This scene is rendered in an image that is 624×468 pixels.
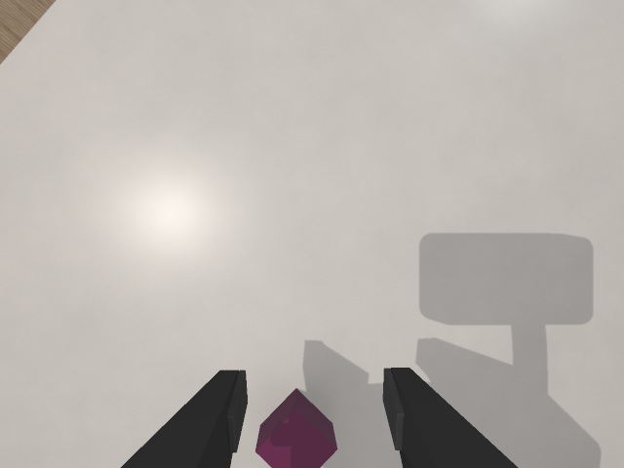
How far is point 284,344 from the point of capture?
24.2 centimetres

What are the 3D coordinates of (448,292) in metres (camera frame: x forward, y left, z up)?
(0.246, -0.081, -0.035)

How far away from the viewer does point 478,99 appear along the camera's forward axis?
24.8 cm

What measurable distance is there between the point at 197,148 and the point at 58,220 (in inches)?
3.55

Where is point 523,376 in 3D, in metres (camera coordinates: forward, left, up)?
(0.248, -0.127, -0.086)

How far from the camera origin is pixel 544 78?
0.819 feet

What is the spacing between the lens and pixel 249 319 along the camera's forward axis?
24.2cm

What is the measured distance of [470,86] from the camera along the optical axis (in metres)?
0.248

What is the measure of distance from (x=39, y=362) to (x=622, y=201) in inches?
14.12

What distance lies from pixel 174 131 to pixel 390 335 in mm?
176

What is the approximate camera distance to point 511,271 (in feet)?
0.814

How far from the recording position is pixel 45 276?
0.237 metres

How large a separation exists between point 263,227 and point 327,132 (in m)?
0.068

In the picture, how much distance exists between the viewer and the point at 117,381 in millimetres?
239
